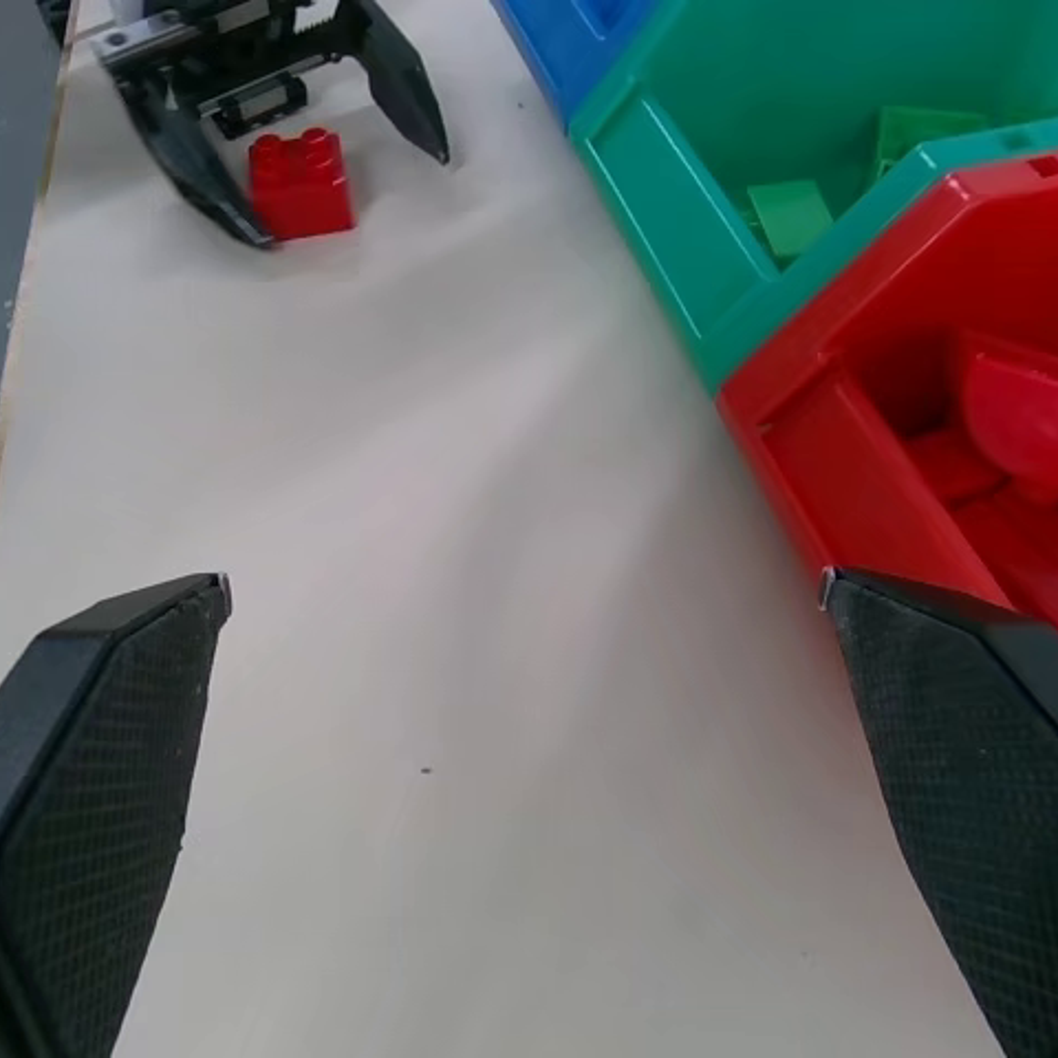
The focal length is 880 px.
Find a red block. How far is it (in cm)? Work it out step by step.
Position in the image: (296, 175)
Edges: (291, 140), (308, 237)
Apparent size = sqrt((308 - 291)^2 + (237 - 140)^2) = 98 px
True size ≈ 3.3 cm
Depth = focal length * true size / apparent size = 880 * 3.3 / 98 = 29.6 cm
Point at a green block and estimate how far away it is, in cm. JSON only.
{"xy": [792, 210], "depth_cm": 23.6}
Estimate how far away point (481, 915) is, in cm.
16.7
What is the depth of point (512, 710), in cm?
19.2
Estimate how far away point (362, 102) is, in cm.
34.6
